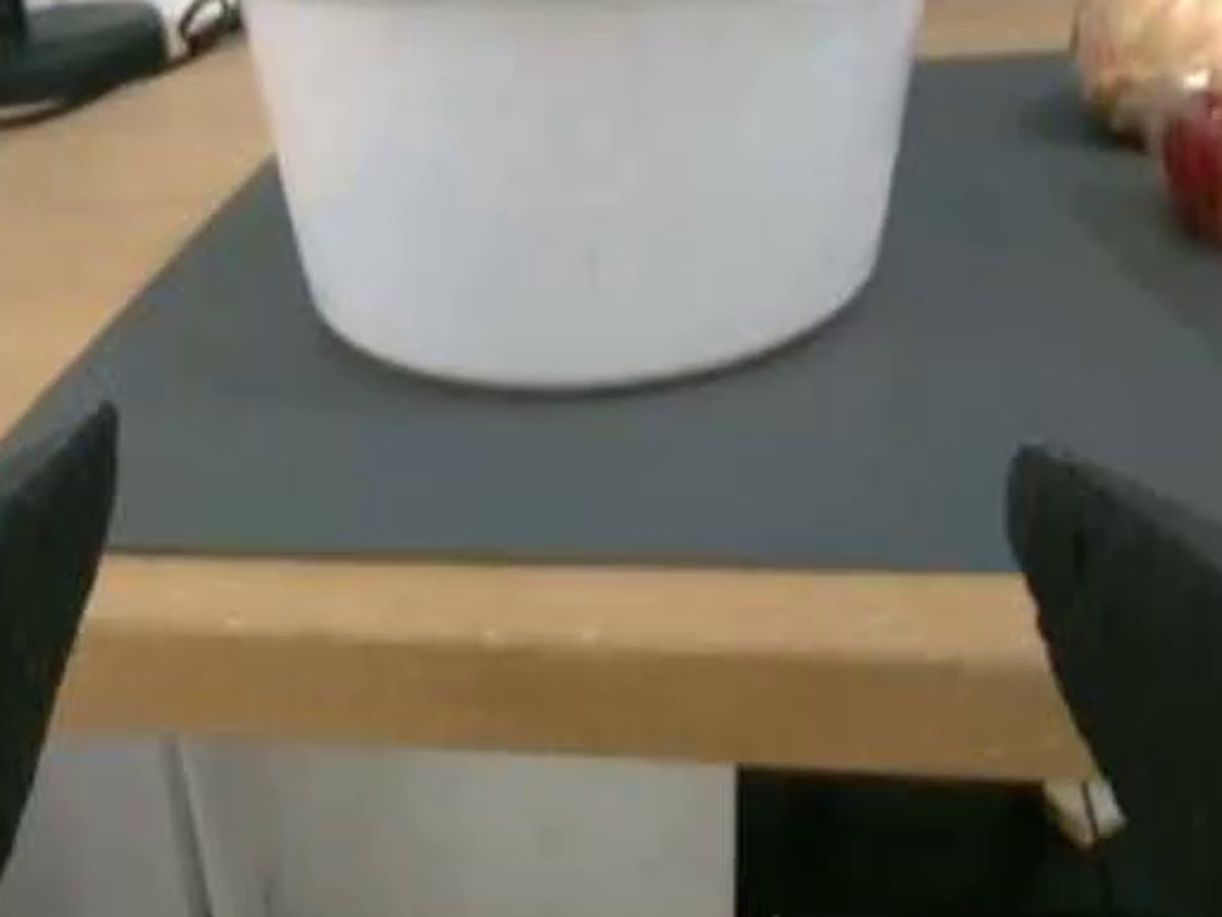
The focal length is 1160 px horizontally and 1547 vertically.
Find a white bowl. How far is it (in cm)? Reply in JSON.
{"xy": [584, 98], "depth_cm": 28.3}
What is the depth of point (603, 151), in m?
0.290
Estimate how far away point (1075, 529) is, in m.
0.114
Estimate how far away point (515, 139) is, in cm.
29.0
